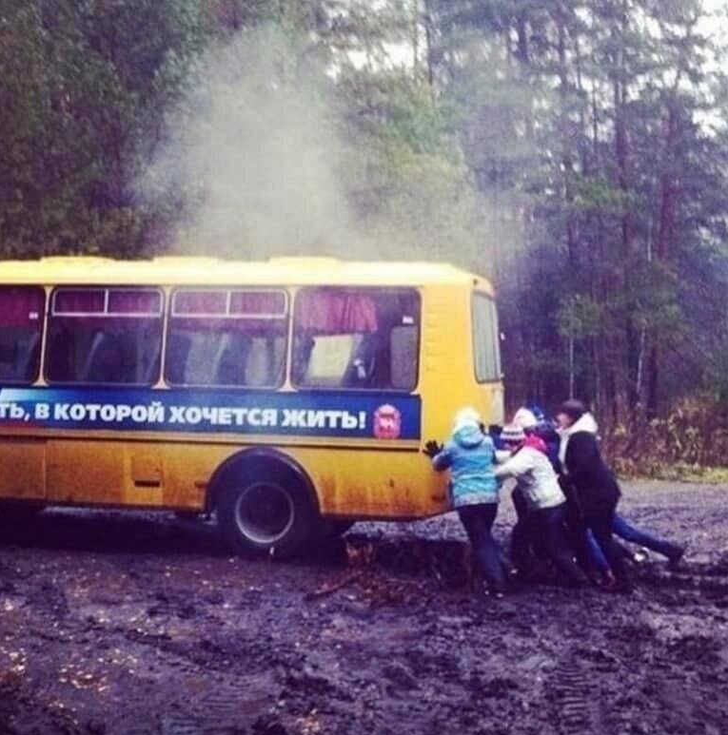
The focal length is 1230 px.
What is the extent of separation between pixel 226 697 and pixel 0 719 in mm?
1250

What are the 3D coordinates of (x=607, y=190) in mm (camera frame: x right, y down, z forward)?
(6226, -4525, 31358)

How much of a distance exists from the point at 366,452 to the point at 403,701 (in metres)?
4.23

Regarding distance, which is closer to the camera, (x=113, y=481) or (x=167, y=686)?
(x=167, y=686)

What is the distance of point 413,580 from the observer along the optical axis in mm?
10734

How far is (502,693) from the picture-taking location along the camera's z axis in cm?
718

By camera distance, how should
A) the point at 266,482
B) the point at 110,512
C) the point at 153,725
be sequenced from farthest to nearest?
the point at 110,512
the point at 266,482
the point at 153,725

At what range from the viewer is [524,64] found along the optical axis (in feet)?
113

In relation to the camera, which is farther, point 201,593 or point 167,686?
point 201,593

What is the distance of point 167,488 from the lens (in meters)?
11.5

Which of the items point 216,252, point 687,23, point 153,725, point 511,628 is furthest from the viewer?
point 687,23

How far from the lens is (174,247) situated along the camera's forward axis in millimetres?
19517

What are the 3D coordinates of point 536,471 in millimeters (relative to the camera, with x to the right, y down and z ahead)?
(1432, 862, 10255)

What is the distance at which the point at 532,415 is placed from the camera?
1078 cm

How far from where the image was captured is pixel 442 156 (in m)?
28.0

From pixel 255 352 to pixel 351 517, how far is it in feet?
5.83

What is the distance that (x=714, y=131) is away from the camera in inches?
1326

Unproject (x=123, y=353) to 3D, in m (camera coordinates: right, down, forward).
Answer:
(-2.30, -0.14, 11.71)

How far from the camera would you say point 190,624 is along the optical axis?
8853 mm

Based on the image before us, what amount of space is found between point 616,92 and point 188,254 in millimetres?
18154

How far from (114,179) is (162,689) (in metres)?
12.7

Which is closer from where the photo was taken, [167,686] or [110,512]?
[167,686]

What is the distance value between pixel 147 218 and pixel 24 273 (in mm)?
7018
